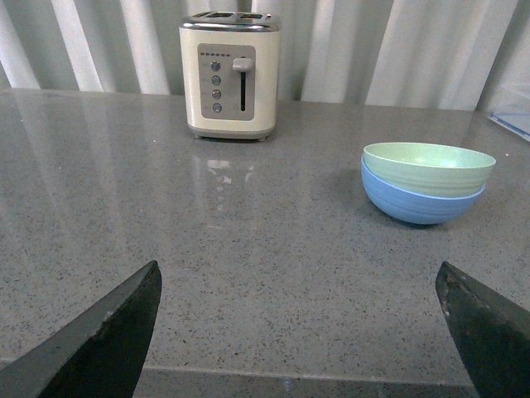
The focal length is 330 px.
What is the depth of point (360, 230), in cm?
36.3
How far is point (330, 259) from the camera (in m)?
0.323
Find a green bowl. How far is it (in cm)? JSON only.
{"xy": [427, 169], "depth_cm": 31.2}
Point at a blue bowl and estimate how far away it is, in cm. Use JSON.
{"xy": [407, 206], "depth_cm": 34.1}
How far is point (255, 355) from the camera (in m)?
0.236
